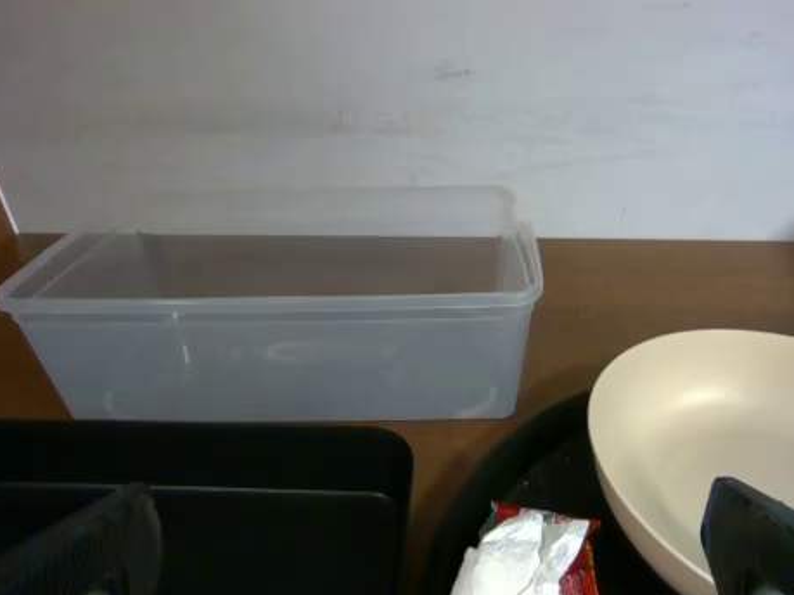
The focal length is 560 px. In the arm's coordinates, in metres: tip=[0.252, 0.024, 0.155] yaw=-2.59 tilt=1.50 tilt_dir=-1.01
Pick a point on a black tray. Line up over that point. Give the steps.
Black tray: pixel (282, 499)
Where the gripper would land: below the image
Error right in the image: about -0.085 m
Error up in the image: about 0.148 m
Image right, in the arm's axes = (cos(yaw), sin(yaw)) = (cos(-2.59), sin(-2.59)) = (-0.852, -0.524)
Image up, in the arm's axes = (-sin(yaw), cos(yaw)) = (0.524, -0.852)
Move = error right * image right + error up * image up = -0.085 * (-0.852, -0.524) + 0.148 * (0.524, -0.852) = (0.150, -0.082) m
Goal = tip + move = (0.252, 0.024) + (0.150, -0.082) = (0.402, -0.058) m
Distance to move = sqrt(0.150^2 + (-0.082)^2) = 0.171 m
Lined up before moving (within 0.02 m)? 0.171 >= 0.02, so no
